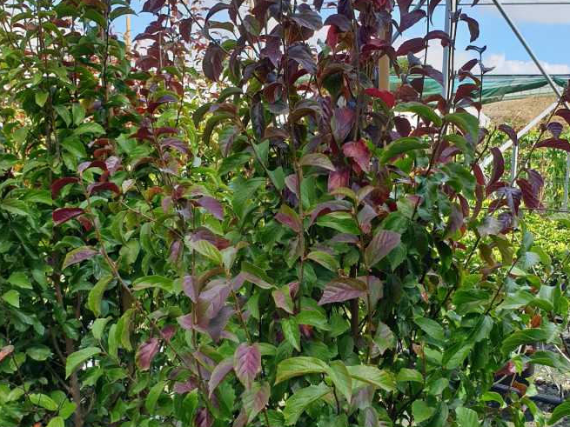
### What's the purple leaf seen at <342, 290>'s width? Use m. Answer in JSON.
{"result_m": 0.05}

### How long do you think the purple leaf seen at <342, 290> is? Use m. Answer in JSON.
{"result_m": 0.10}

